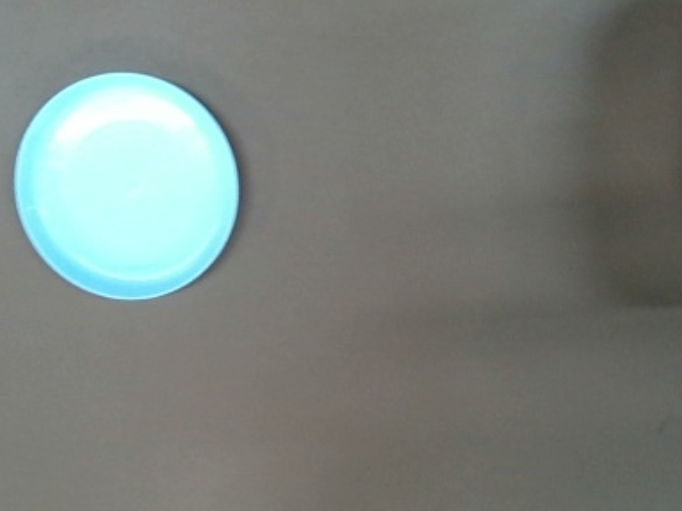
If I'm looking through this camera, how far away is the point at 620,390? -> 622mm
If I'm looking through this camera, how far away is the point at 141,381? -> 601mm
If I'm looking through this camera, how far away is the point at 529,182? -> 588mm
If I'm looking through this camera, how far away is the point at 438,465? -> 627mm
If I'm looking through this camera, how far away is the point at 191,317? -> 593mm
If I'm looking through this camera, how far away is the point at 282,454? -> 619mm
